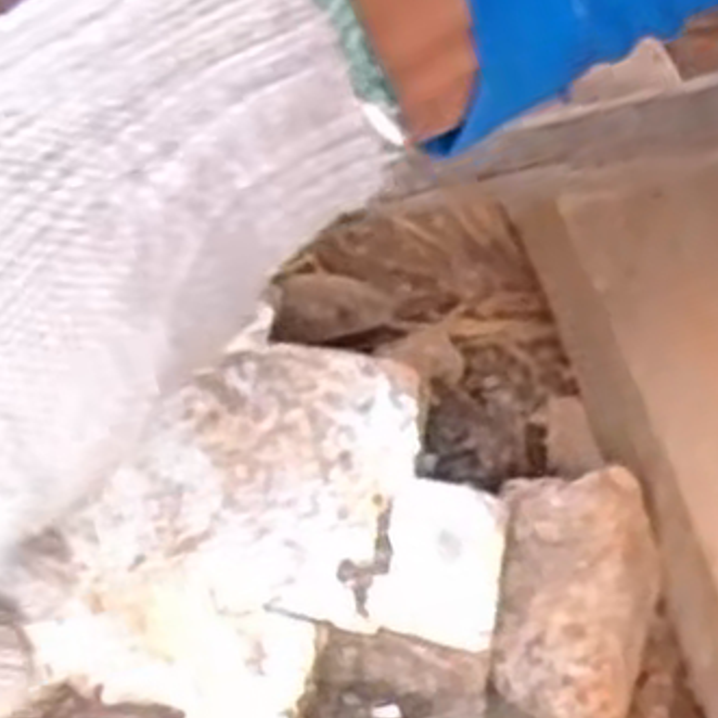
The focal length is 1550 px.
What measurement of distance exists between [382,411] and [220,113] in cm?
16.5

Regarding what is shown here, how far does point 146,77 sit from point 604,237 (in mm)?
240

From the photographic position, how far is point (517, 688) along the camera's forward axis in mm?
358

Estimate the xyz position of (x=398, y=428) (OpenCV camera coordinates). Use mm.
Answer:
(9, 16, 368)

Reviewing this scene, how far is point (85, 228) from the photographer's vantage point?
0.20m

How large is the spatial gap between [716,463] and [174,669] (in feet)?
0.46

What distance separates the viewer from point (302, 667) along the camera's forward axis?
1.077 ft

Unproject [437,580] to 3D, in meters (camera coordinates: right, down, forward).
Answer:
(0.017, 0.048, 0.346)

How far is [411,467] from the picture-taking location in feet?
1.19

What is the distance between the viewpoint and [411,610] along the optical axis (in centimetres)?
34.1

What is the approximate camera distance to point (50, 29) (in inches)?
8.30

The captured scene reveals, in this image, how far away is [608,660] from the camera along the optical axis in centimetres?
35.5

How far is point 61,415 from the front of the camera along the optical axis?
201 millimetres

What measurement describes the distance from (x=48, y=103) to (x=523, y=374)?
261 millimetres

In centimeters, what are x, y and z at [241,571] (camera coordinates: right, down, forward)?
(-2.6, 4.7, 34.1)

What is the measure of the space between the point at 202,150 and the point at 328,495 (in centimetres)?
15.5

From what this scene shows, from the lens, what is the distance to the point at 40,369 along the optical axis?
0.20m
